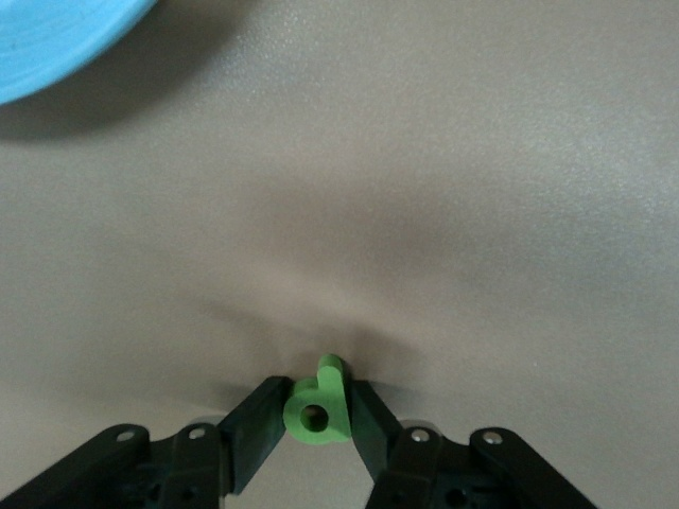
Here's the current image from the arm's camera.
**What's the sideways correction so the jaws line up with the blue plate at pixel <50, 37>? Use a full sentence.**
Centering the tool tip on the blue plate at pixel <50, 37> calls for a sideways translation of 66 mm to the left.

